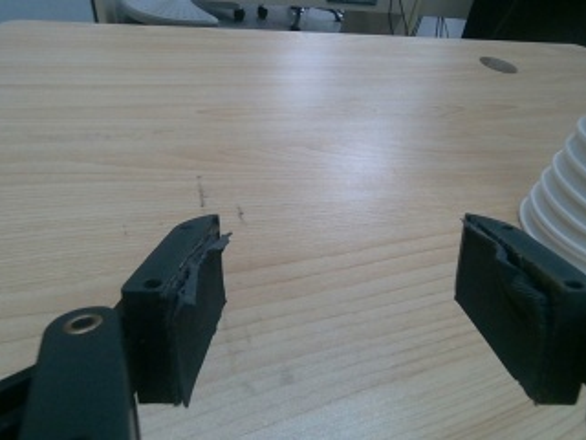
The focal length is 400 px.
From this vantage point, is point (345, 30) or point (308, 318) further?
point (345, 30)

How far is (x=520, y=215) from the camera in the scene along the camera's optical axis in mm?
266

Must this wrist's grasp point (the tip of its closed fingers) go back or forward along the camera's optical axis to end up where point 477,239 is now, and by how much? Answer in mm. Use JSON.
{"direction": "back", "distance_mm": 19}

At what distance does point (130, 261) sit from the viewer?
0.20 m

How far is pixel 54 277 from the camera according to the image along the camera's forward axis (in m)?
0.19

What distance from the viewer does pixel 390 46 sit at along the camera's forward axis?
48.7cm

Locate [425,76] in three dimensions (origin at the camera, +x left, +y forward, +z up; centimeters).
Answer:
(-14.6, 43.2, 15.8)

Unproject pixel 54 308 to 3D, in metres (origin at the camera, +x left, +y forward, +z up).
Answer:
(0.106, 0.177, -0.039)

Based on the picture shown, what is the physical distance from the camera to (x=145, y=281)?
70 mm

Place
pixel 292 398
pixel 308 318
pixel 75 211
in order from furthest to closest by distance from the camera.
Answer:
1. pixel 75 211
2. pixel 308 318
3. pixel 292 398

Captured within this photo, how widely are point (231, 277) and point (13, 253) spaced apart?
0.11m

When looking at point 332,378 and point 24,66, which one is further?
point 24,66

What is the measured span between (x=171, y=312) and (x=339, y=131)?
27.4 cm

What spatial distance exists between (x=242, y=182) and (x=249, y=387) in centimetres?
13.4

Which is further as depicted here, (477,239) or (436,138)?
(436,138)

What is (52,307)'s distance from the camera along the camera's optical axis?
177mm

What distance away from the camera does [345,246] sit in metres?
0.23

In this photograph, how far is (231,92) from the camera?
0.34 m

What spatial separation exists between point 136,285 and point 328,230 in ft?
0.58

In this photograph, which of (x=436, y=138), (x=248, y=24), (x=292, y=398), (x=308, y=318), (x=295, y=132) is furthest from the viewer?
(x=248, y=24)

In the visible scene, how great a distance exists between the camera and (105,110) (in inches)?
11.64

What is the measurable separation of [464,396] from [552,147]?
0.28 m

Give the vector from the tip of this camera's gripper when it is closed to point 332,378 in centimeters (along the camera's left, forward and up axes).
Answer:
(-0.5, 6.0, -6.6)

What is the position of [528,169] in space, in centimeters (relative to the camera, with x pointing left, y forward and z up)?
(-19.3, 32.1, 4.1)

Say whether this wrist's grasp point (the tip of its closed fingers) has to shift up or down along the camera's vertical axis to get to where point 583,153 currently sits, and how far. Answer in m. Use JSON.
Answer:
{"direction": "up", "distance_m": 0.040}

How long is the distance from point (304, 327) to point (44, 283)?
123mm

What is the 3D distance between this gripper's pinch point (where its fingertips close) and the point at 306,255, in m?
0.11
